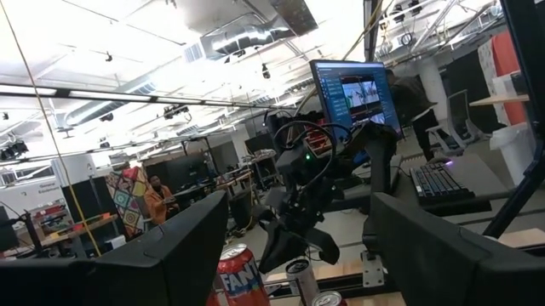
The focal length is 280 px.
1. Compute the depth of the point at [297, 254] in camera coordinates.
1.5 ft
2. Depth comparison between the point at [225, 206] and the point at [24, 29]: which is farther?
the point at [24, 29]
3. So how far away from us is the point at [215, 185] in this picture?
15.9 ft
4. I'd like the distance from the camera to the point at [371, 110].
4.1 ft
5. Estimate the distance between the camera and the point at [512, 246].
2.1 ft
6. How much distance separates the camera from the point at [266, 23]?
12.7 ft
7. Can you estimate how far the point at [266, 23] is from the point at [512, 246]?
12.8 ft
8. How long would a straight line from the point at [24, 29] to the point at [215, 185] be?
10.3 ft
